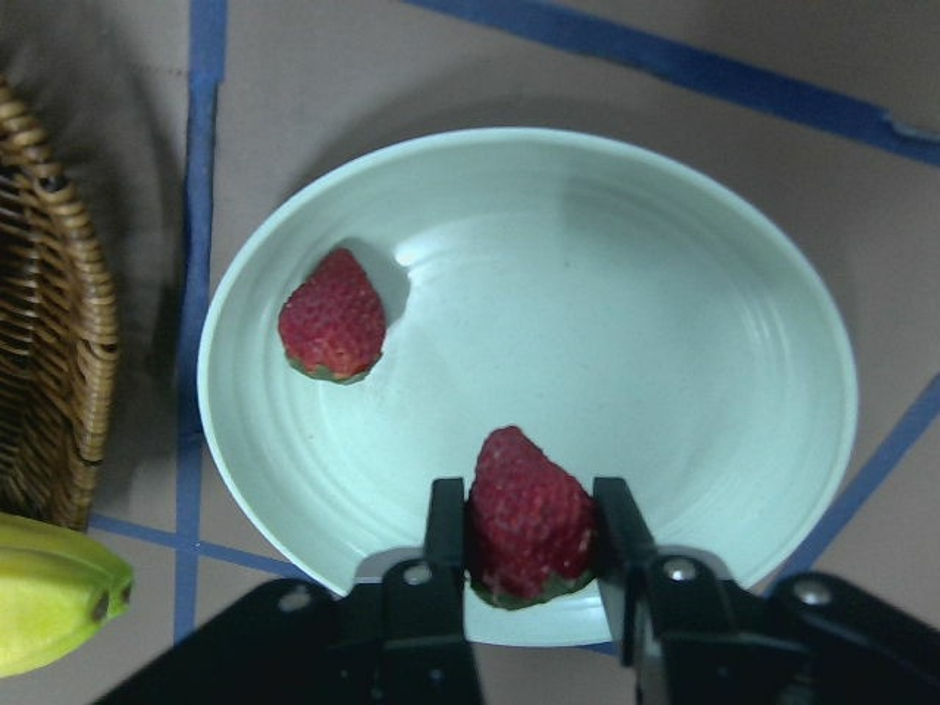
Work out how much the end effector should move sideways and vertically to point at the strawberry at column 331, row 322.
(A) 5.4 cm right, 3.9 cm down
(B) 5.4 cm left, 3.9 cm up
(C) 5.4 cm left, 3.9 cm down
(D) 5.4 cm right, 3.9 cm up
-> B
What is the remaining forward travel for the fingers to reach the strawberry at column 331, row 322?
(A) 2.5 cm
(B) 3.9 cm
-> B
